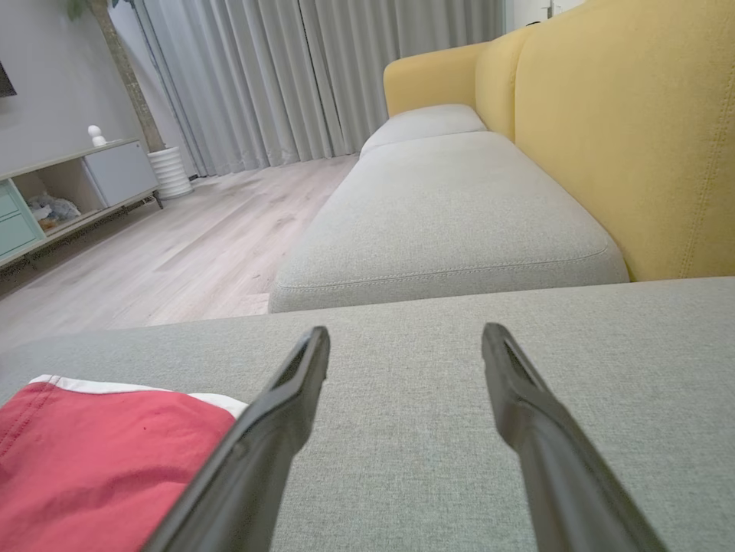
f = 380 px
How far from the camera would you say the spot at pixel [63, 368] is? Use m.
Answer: 0.42 m
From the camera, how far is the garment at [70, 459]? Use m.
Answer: 0.22 m
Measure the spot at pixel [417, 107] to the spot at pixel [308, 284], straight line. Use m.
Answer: 2.52 m
